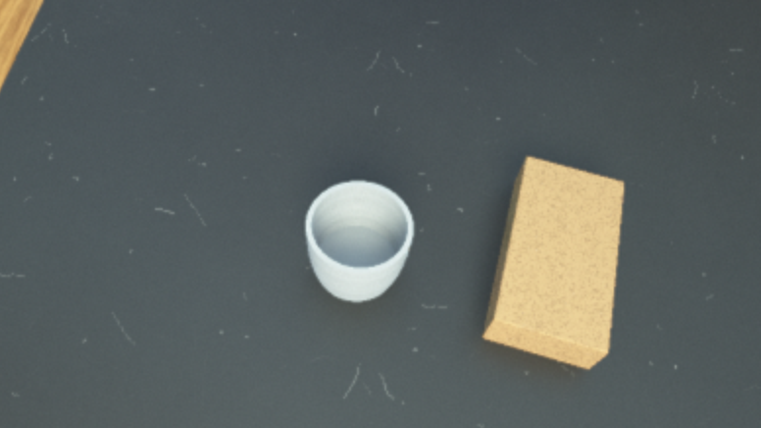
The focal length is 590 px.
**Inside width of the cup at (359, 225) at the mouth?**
63 mm

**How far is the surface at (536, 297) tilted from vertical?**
90°

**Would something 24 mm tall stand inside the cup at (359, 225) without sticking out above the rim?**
yes

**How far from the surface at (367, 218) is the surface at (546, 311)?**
139 mm

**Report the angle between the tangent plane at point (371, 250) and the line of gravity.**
90°

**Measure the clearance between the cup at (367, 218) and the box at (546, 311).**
65 mm

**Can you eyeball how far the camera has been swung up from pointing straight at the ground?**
34°

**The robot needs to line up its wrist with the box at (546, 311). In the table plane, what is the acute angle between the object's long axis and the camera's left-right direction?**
74°

